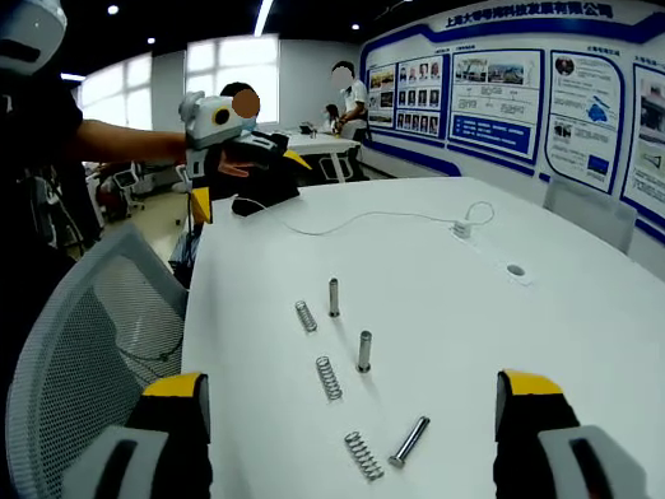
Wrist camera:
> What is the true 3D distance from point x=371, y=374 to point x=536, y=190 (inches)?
approx. 92.3 inches
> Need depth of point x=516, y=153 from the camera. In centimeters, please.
approx. 187.2 centimeters
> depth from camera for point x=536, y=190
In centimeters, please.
approx. 176.7 centimeters
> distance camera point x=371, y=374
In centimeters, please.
approx. 27.9 centimeters
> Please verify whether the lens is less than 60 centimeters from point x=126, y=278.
yes
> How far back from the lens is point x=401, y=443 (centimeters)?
approx. 20.0 centimeters
